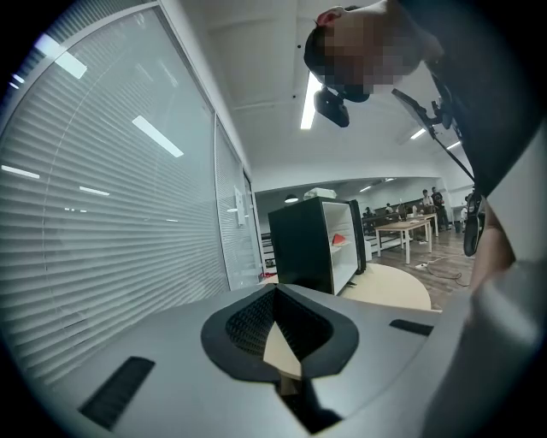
### How long would a straight line from the black fridge at 312,244 to pixel 239,309 be? Answer in a sentence.
My estimate is 51.8 centimeters.

### How long would a straight line from pixel 245,168 to pixel 218,169 be? Answer in a sentence.
My estimate is 143.5 centimeters.

### How long would a straight line from pixel 298,211 to pixel 276,202 be? Answer in a sentence.
My estimate is 313.8 centimeters.

### How long would a straight line from pixel 182,252 to pixel 330,145 be? Answer in a sentence.
My estimate is 397.4 centimeters.

### How far off is the black fridge at 312,244 from whoever took this picture? Tell me briefly.
About 54.6 centimeters from the camera.

### Between pixel 182,252 and pixel 276,202, what's closest to the camera? Answer in a sentence.
It's pixel 182,252.

### Report the depth value at pixel 298,211. Answer in a sentence.
It's about 58.9 centimeters away.

